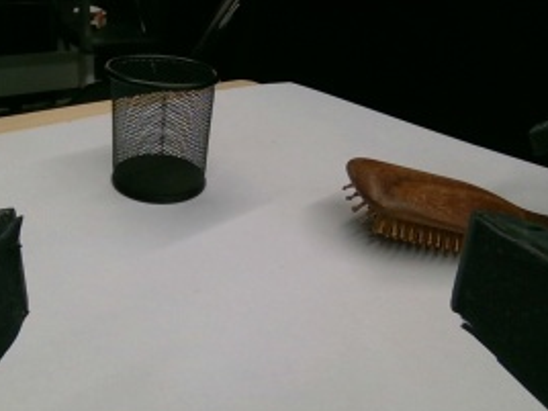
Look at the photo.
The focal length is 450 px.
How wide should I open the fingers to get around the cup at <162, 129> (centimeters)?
About 7.5 cm
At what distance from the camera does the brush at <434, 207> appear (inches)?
About 12.3 in
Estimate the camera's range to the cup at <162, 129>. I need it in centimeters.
About 33.3 cm
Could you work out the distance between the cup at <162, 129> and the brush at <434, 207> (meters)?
About 0.204 m
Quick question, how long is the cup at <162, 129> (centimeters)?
About 12.8 cm
